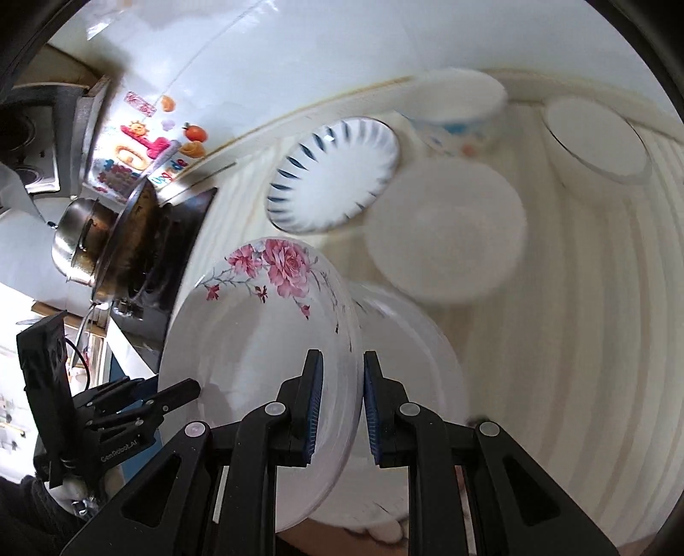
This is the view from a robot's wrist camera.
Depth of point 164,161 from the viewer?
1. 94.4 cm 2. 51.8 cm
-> 2
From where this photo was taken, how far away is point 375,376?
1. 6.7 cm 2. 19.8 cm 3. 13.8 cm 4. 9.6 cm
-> 4
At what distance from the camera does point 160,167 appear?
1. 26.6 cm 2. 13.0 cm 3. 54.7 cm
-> 3
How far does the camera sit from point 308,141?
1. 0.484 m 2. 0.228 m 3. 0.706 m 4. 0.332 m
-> 4
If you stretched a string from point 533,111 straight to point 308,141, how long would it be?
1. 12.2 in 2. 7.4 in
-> 1
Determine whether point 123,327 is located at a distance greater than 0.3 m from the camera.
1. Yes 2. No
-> 1
